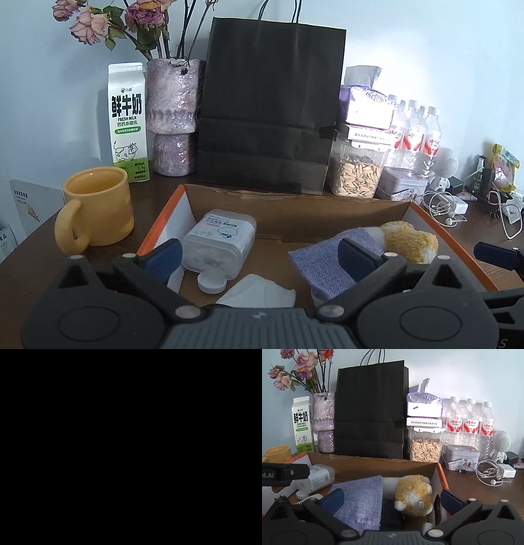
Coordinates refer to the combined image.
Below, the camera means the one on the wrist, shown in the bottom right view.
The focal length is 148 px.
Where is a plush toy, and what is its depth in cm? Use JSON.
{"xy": [412, 496], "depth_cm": 19.6}
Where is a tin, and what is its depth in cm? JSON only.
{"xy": [462, 457], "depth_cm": 40.9}
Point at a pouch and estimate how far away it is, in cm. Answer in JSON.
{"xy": [361, 498], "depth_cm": 19.8}
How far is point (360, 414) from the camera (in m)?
0.475
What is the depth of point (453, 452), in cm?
41.2
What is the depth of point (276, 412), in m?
0.715
